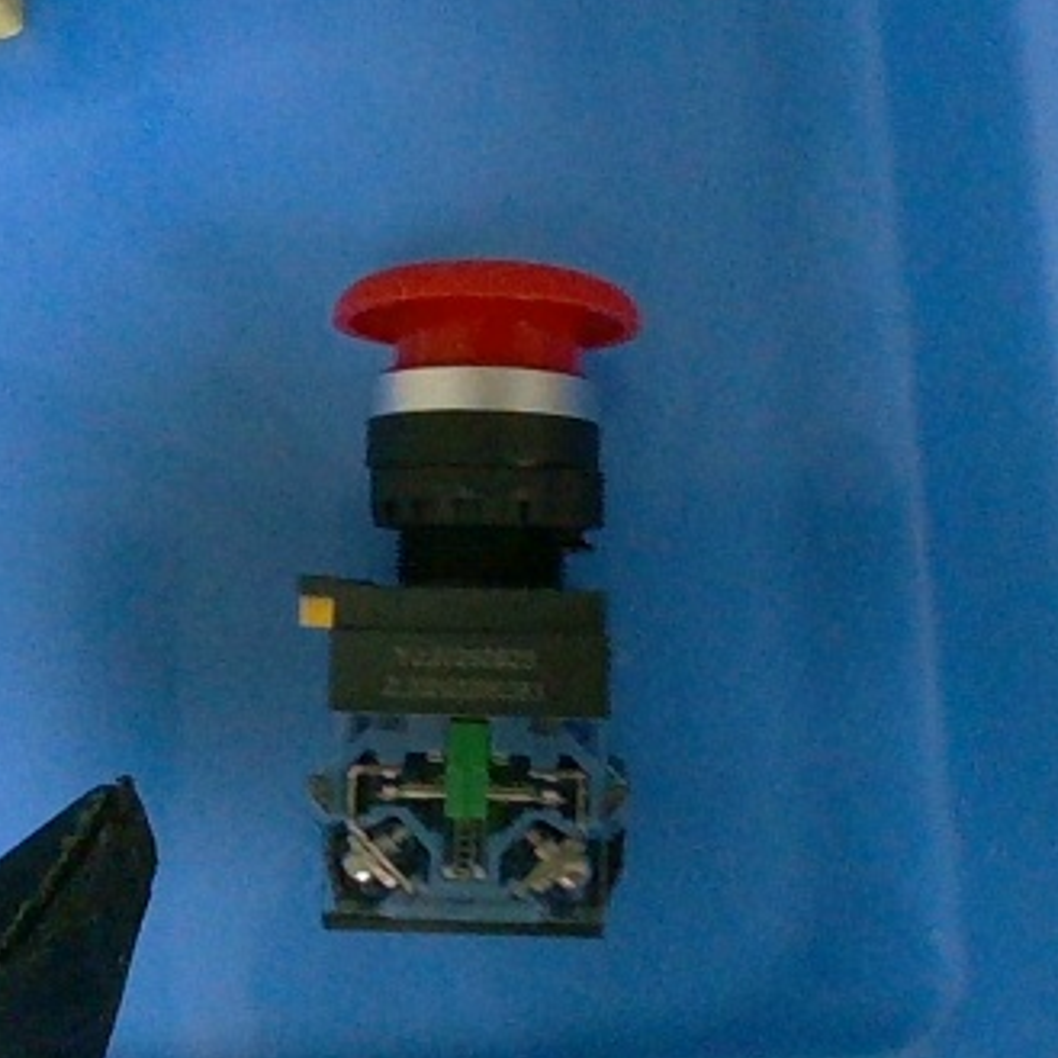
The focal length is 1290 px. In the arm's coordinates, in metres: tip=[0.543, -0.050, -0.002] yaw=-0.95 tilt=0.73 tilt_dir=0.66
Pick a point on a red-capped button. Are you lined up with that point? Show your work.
Red-capped button: pixel (474, 622)
Where the gripper would land, going straight down: (620, 795)
Gap right in the image ≈ -0.017 m
Gap up in the image ≈ 0.019 m
Image right, in the arm's axes = (cos(yaw), sin(yaw)) = (cos(-0.95), sin(-0.95)) = (0.582, -0.813)
Image up, in the arm's axes = (-sin(yaw), cos(yaw)) = (0.813, 0.582)
Move = gap right × image right + gap up × image up = -0.017 × (0.582, -0.813) + 0.019 × (0.813, 0.582) = (0.006, 0.025) m
Goal = tip + move = (0.543, -0.050) + (0.006, 0.025) = (0.549, -0.025) m
Length of the move = √(0.006² + 0.025²) = 0.026 m
Lined up (within 0.02 m)? 0.026 ≥ 0.02, so no
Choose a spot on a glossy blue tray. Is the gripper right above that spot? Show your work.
Glossy blue tray: pixel (921, 220)
Where the gripper would land, going straight down: (620, 795)
Gap right in the image ≈ 0.043 m
Gap up in the image ≈ 0.079 m
Image right, in the arm's axes = (cos(yaw), sin(yaw)) = (cos(-0.95), sin(-0.95)) = (0.582, -0.813)
Image up, in the arm's axes = (-sin(yaw), cos(yaw)) = (0.813, 0.582)
Move = gap right × image right + gap up × image up = 0.043 × (0.582, -0.813) + 0.079 × (0.813, 0.582) = (0.089, 0.011) m
Goal = tip + move = (0.543, -0.050) + (0.089, 0.011) = (0.632, -0.039) m
Length of the move = √(0.089² + 0.011²) = 0.090 m
Lined up (within 0.02 m)? 0.090 ≥ 0.02, so no
